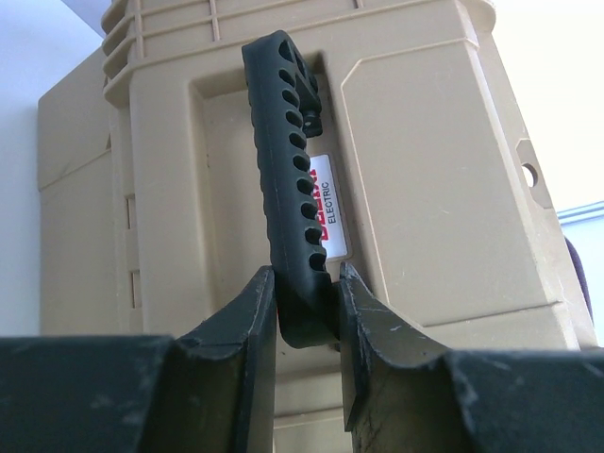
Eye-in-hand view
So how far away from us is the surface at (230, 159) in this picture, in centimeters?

about 21.0 cm

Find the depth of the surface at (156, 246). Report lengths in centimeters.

about 19.5 cm

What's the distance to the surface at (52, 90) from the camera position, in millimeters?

about 352 mm

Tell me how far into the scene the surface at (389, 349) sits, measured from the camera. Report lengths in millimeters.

about 69 mm

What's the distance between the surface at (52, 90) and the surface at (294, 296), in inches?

about 14.4 in

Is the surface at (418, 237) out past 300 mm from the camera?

no

